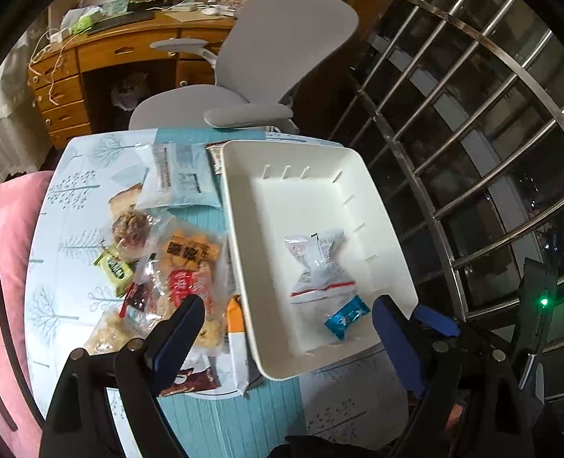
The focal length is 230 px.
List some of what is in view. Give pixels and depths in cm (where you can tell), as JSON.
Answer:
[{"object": "white bin", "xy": [370, 209], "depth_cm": 38.5}, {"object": "counter", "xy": [227, 424], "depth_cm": 22.4}, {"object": "clear pouch", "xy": [319, 260]}]

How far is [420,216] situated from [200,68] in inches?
40.31

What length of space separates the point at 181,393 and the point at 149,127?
0.76m

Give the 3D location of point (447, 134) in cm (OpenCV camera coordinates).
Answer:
(36.9, -21.7, 39.0)

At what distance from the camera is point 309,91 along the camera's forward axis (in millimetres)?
768

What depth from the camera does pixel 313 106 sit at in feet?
2.73

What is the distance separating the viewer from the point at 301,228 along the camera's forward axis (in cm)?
39.6

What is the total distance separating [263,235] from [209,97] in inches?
27.99

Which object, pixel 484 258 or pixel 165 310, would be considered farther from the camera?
pixel 484 258

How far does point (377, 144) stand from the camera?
23.57 inches

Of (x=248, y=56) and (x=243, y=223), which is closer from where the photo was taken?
(x=243, y=223)

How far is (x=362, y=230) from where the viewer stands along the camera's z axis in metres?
0.41

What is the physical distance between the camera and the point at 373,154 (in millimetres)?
620

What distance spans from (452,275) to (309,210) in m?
0.34

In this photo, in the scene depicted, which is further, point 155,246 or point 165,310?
point 155,246

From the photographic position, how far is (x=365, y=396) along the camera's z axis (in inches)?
11.44

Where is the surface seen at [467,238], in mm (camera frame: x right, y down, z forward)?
(398, 17, 380)

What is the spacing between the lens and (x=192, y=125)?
679 millimetres
